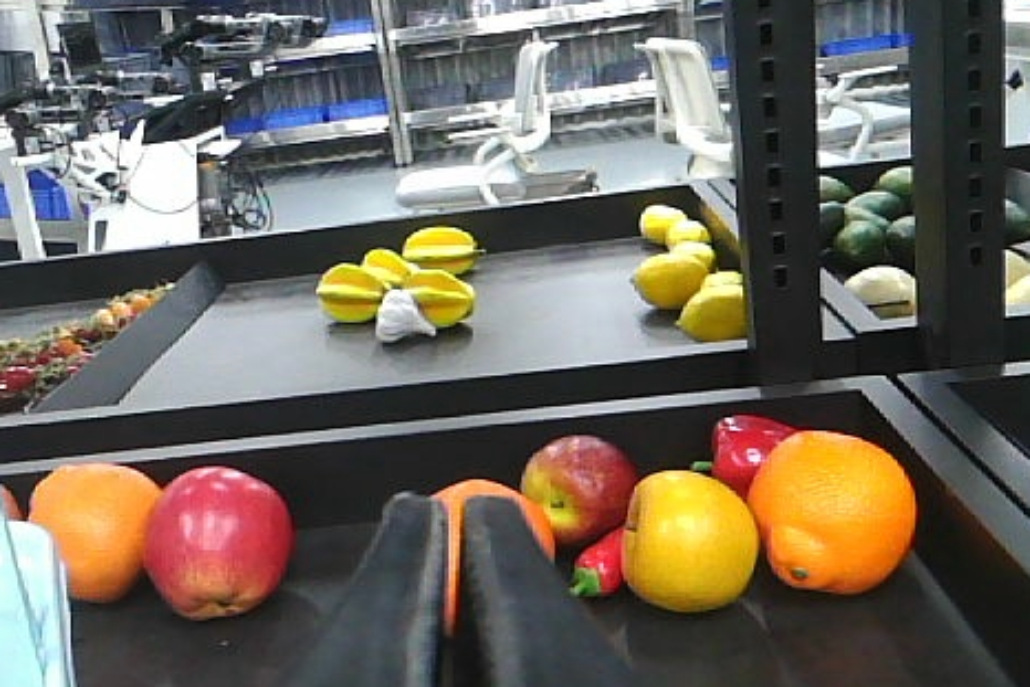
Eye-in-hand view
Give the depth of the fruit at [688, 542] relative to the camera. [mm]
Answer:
roughly 633 mm
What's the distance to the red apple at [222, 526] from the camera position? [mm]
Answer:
roughly 705 mm
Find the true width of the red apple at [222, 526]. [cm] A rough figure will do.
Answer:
roughly 9 cm
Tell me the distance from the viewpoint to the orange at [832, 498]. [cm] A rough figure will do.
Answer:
roughly 64 cm
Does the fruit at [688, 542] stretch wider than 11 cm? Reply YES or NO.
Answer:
NO
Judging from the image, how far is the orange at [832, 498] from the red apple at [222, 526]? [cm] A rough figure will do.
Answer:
roughly 37 cm
